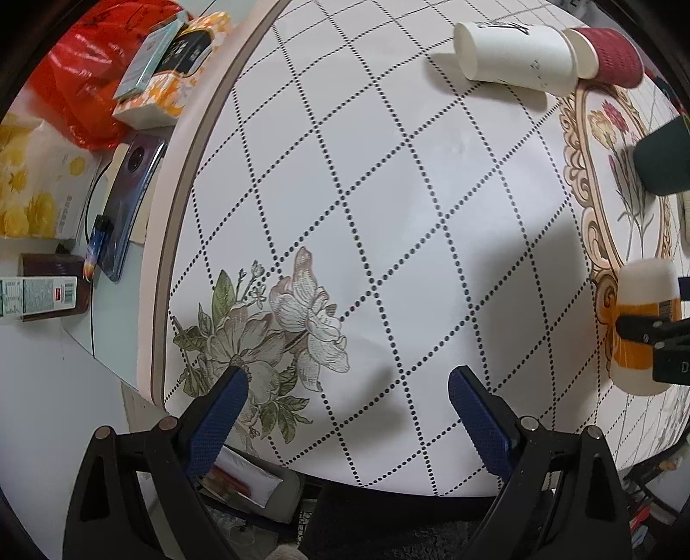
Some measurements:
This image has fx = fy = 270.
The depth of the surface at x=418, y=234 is 16.7 cm.
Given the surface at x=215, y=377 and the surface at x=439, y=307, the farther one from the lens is the surface at x=215, y=377.
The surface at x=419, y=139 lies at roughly 16.3 cm from the camera.
